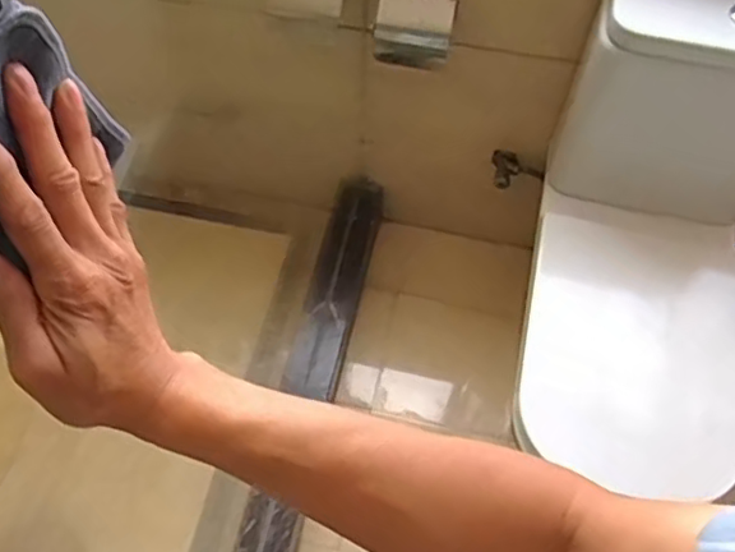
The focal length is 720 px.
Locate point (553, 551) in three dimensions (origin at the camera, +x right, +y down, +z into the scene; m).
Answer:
(0.097, 0.144, 0.379)

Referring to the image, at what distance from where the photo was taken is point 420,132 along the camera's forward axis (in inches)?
59.16

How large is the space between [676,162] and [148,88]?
106.5 cm

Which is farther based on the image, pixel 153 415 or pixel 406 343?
pixel 406 343

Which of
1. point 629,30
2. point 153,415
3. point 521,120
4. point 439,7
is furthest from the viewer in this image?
point 521,120

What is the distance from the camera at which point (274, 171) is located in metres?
1.735

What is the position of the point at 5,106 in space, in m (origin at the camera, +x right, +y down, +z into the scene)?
(-0.159, -0.075, 0.315)

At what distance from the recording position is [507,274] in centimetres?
170.3

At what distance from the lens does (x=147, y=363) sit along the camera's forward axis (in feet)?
1.211

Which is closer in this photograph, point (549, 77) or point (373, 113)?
point (549, 77)

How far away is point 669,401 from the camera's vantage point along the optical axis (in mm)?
1146

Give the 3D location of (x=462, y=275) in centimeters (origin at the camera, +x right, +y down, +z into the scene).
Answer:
(22.4, -0.1, 171.9)

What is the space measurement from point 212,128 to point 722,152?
1.033 metres

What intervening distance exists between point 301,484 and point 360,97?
3.829ft

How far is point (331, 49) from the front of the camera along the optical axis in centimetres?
134.7

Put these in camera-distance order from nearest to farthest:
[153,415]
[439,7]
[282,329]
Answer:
[153,415] → [439,7] → [282,329]

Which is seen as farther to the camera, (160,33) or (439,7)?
(160,33)

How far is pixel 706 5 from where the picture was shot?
1.032 metres

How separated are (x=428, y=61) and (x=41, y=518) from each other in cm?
115.2

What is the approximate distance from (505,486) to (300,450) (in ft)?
0.362

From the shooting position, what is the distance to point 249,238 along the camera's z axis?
181.1 centimetres

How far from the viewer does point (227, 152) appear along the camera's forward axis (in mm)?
1704

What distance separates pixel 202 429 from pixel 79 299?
0.305 feet
